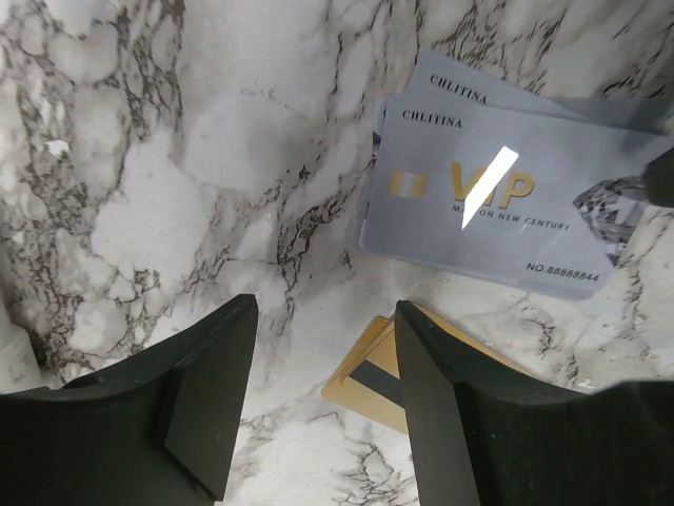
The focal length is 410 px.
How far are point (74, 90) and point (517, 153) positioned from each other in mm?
146

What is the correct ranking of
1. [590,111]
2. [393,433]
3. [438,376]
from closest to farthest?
[438,376] < [590,111] < [393,433]

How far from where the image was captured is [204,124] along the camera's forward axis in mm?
137

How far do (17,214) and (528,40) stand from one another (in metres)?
0.194

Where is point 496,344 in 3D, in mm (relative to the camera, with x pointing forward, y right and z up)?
(166, 63, -35)

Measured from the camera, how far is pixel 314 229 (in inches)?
5.93

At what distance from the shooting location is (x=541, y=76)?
0.388ft

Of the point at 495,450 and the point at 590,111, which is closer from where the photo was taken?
the point at 495,450

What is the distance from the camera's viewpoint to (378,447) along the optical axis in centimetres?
20.4

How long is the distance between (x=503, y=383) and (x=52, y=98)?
0.163 m

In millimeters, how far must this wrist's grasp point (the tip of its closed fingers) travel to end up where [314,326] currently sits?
25

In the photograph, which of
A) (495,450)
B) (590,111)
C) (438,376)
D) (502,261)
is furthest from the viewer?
(502,261)

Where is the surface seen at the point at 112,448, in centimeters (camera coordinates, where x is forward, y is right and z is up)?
(5.9, -3.3, -2.7)

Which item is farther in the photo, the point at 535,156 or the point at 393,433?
the point at 393,433

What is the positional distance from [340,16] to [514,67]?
5.2 centimetres

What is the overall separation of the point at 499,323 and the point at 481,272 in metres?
0.028

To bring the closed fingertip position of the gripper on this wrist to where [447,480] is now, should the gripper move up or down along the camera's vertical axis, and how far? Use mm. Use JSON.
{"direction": "down", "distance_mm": 23}

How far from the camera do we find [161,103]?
13.5 cm

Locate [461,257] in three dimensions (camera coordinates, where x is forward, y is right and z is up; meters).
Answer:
(0.144, 0.043, 0.000)

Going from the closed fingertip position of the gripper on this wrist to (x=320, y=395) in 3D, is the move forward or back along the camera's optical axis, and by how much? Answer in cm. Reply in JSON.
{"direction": "forward", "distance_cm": 4.2}

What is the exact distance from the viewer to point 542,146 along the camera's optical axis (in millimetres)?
124

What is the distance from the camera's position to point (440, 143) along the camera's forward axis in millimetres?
127

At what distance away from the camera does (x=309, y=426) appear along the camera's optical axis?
203 mm

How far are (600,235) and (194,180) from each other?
0.458 feet

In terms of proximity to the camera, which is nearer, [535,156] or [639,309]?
[535,156]

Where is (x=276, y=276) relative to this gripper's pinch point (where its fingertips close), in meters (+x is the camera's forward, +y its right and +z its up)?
(0.014, -0.019, 0.011)

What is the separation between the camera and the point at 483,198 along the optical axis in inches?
5.24
